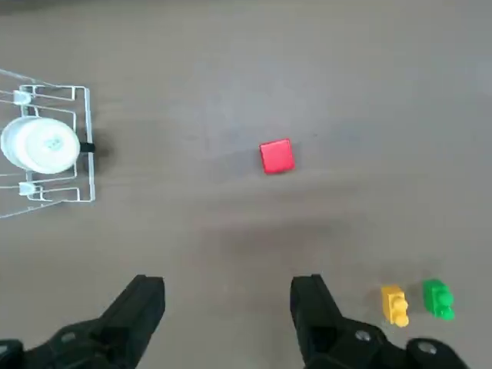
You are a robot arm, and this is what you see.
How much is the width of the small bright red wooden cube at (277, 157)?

roughly 1.9 inches

